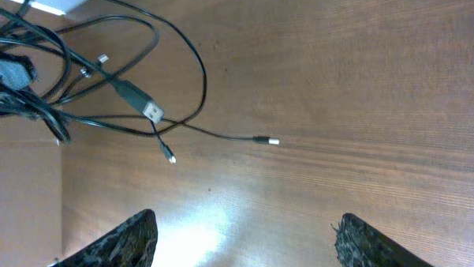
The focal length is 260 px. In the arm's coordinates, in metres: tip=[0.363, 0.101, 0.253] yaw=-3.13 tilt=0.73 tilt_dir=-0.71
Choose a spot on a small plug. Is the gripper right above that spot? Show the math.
Small plug: at (260, 139)
Going straight down, the gripper lands at: (372, 164)
Error right in the image ≈ -0.161 m
Error up in the image ≈ 0.030 m
Image right, in the arm's axes = (cos(yaw), sin(yaw)) = (cos(-3.13), sin(-3.13)) = (-1.000, -0.012)
Image up, in the arm's axes = (-sin(yaw), cos(yaw)) = (0.012, -1.000)
Move = error right · image right + error up · image up = -0.161 · (-1.000, -0.012) + 0.030 · (0.012, -1.000) = (0.161, -0.028) m
Goal = tip + move = (0.363, 0.101) + (0.161, -0.028) = (0.524, 0.073) m
Distance to move = √(0.161² + (-0.028)²) = 0.163 m
Lined up (within 0.02 m)? 0.163 ≥ 0.02, so no
